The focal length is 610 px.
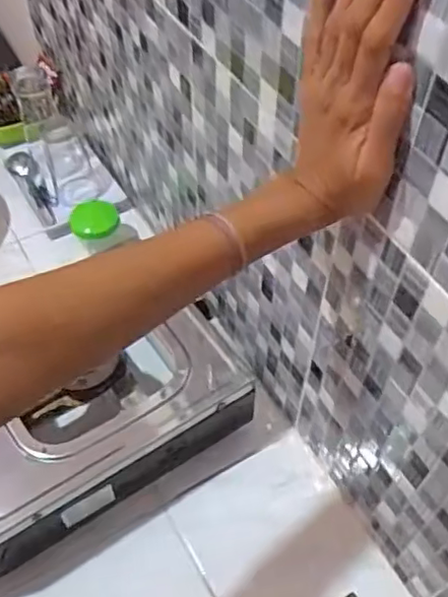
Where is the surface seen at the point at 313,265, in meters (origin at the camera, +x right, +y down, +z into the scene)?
(0.083, -0.030, 0.570)

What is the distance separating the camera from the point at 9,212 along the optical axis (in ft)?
3.267

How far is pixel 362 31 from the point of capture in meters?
0.358

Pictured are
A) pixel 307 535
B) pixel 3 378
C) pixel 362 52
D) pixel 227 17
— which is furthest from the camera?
pixel 307 535

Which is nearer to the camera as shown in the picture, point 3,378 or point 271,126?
point 3,378

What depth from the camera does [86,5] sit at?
82.1cm

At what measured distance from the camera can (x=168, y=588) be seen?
65.3 cm

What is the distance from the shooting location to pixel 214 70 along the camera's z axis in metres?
0.583

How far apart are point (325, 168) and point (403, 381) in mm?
189

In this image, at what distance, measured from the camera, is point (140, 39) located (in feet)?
2.328

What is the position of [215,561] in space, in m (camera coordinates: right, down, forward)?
(-0.009, 0.296, 0.670)

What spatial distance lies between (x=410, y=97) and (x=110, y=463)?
45.5 centimetres

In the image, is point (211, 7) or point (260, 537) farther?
point (260, 537)

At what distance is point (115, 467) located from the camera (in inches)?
24.92

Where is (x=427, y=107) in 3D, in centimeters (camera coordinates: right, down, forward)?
(11.8, -11.1, 35.9)

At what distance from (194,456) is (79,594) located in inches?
7.67

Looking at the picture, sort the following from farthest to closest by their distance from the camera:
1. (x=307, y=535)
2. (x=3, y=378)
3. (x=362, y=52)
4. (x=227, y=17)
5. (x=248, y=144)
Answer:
(x=307, y=535), (x=248, y=144), (x=227, y=17), (x=362, y=52), (x=3, y=378)

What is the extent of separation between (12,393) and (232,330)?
523mm

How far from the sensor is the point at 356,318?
0.531m

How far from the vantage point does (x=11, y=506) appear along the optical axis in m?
0.602

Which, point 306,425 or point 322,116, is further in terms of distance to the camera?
point 306,425

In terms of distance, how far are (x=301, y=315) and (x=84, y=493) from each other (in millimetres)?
289

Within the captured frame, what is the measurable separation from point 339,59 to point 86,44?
60.3cm
